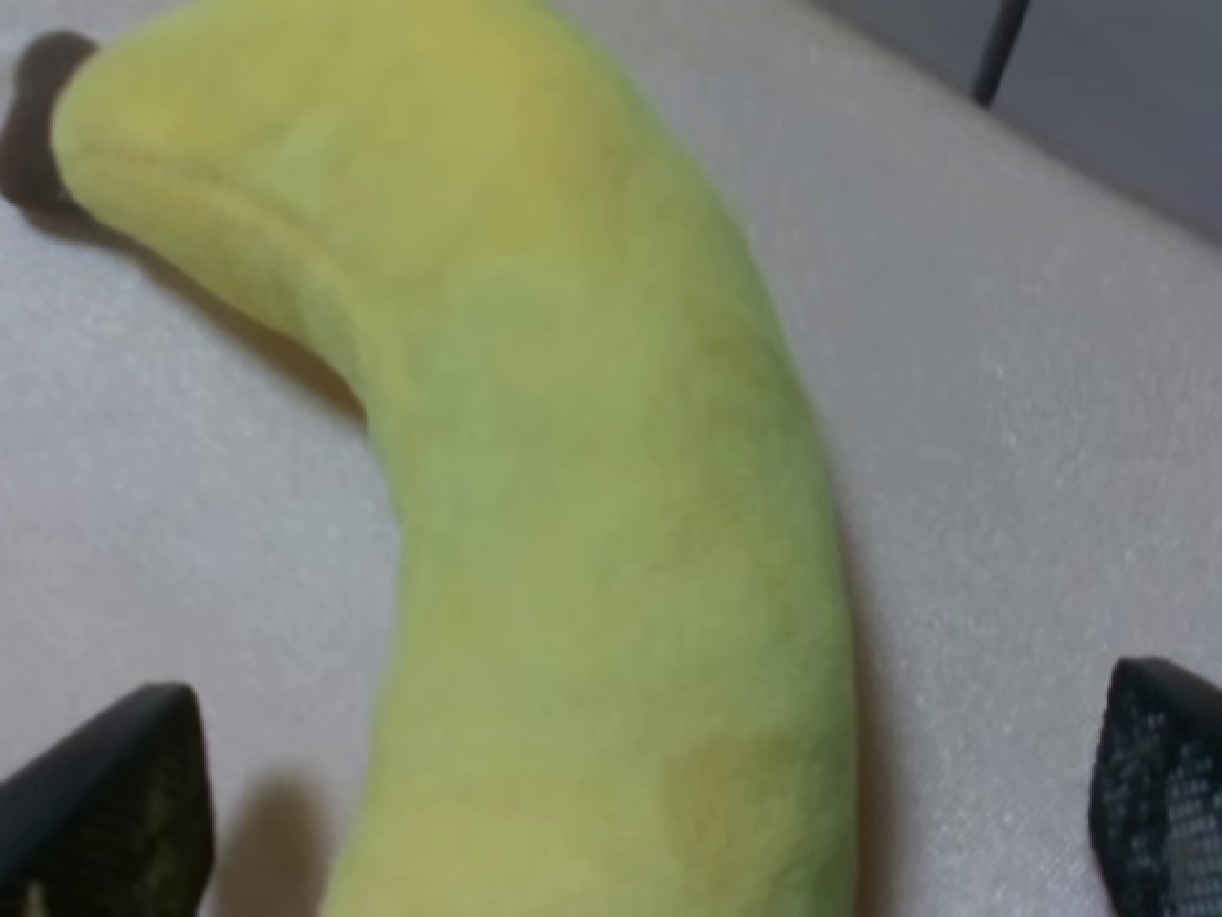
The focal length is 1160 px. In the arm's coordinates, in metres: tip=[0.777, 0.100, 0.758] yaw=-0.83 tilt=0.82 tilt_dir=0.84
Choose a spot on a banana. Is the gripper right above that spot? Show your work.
Banana: pixel (594, 495)
Where the gripper would land: (639, 749)
Gap right in the image ≈ -0.002 m
Gap up in the image ≈ 0.017 m
Image right, in the arm's axes = (cos(yaw), sin(yaw)) = (cos(-0.83), sin(-0.83)) = (0.675, -0.738)
Image up, in the arm's axes = (-sin(yaw), cos(yaw)) = (0.738, 0.675)
Move = gap right × image right + gap up × image up = -0.002 × (0.675, -0.738) + 0.017 × (0.738, 0.675) = (0.011, 0.013) m
Target = tip + move = (0.777, 0.100) + (0.011, 0.013) = (0.788, 0.113) m
Distance to move = √(0.011² + 0.013²) = 0.017 m
Lined up (within 0.02 m)? 0.017 < 0.02, so yes
